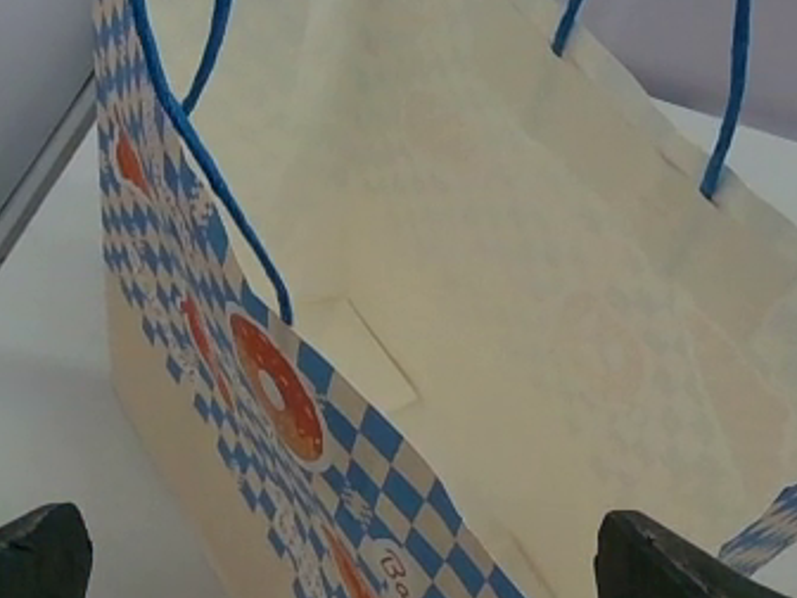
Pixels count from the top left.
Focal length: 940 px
How far does the hand need to go straight ahead to be even with the bag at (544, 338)? 8.1 in
Estimate how far the bag sits to the left or right of the gripper tips. right: 3.1 in
